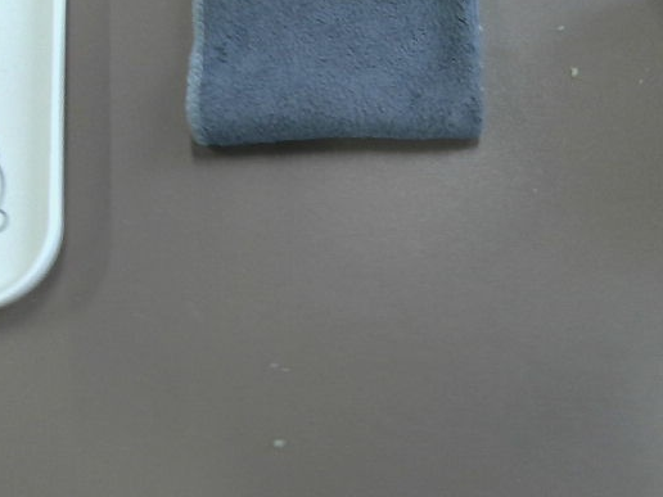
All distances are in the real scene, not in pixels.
How far would I have to move to get from point (351,139) to point (352,81) in a straight line? -> I get 2.4 centimeters.
Point (395,116) is how far from the camera? -> It's roughly 24.3 centimeters from the lens.
point (13,54) vs point (184,311), which is further away -> Probably point (13,54).
